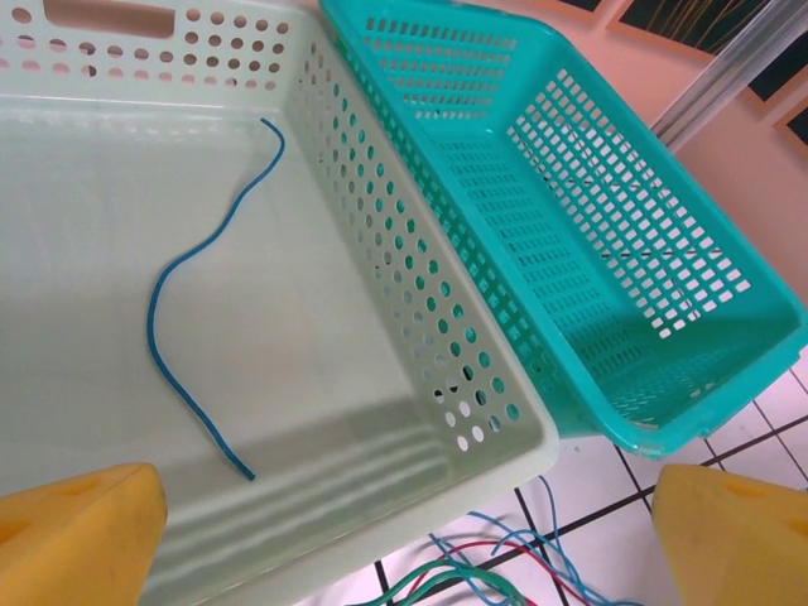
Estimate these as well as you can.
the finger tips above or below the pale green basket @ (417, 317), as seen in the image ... Below.
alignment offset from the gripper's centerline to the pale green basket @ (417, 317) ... Right by 7 mm, then down by 65 mm.
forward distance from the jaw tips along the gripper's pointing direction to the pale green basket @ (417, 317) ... 193 mm.
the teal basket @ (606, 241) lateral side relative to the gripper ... Right.
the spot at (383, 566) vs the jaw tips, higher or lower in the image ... Lower.
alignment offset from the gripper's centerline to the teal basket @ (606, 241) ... Right by 180 mm, then down by 74 mm.
